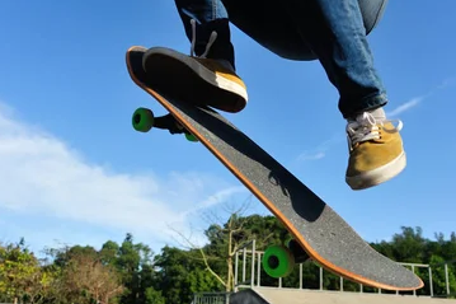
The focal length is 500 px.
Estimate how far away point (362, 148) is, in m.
0.940
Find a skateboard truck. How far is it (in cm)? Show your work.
Location: (158, 122)
Endpoints: (132, 115), (196, 139)
Size in pixels = √((196 − 132)² + (139 − 115)²) = 68 px
True size ≈ 17.1 cm
Distance = focal length × true size / size in pixels = 500 × 17.1 / 68 = 125.7 cm
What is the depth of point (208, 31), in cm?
114.8
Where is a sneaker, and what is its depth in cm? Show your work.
Location: (197, 76)
Endpoints: (144, 54), (248, 98)
Size in pixels = √((248 − 144)² + (98 − 54)²) = 113 px
True size ≈ 25.2 cm
Distance = focal length × true size / size in pixels = 500 × 25.2 / 113 = 111.5 cm
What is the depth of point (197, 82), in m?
1.094
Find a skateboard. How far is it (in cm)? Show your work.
Location: (274, 193)
Endpoints: (127, 69), (419, 288)
Size in pixels = √((419 − 127)² + (288 − 69)²) = 365 px
True size ≈ 73.3 cm
Distance = focal length × true size / size in pixels = 500 × 73.3 / 365 = 100.4 cm
